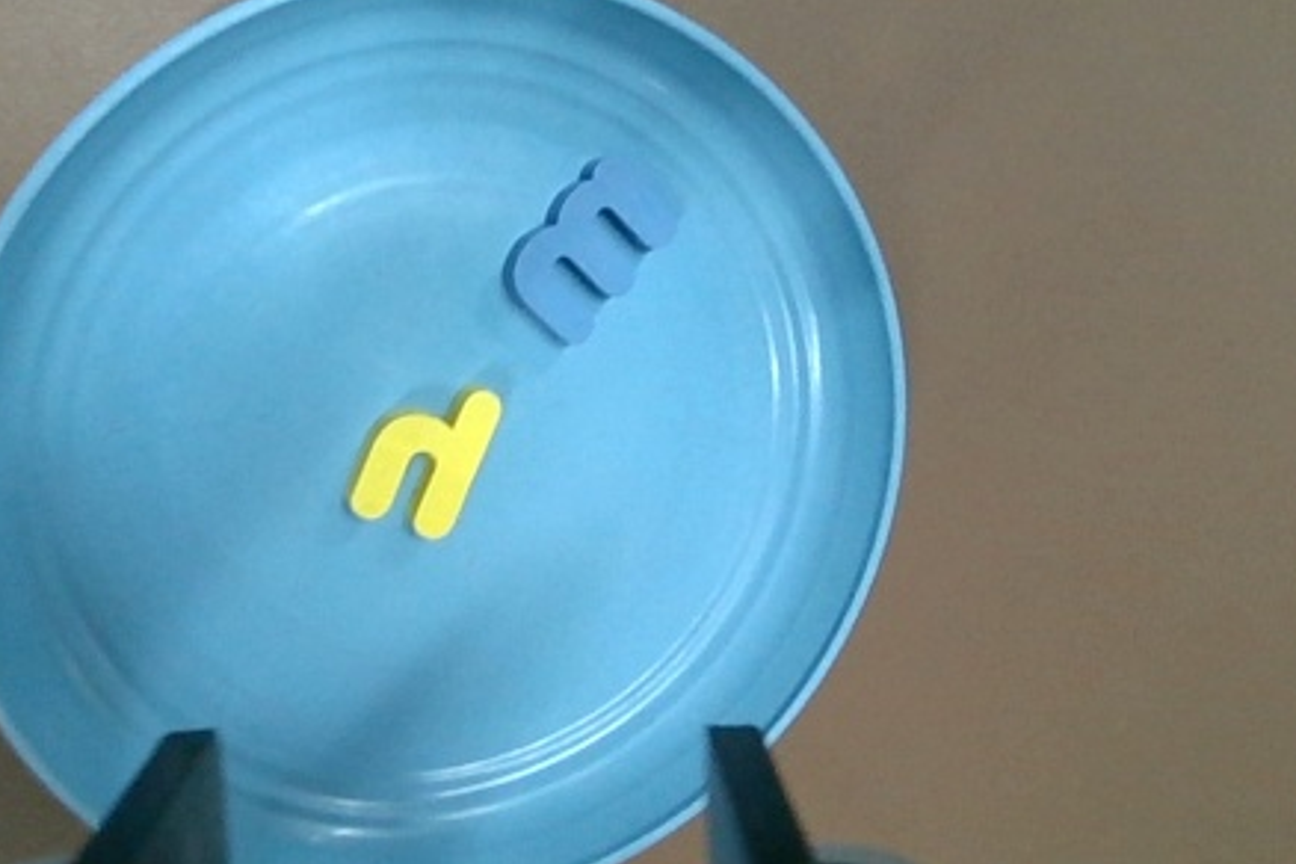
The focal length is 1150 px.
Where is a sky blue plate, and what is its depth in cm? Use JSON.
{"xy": [63, 288], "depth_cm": 21.0}
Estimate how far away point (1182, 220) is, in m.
0.297
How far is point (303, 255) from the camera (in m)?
0.229
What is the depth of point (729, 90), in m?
0.230
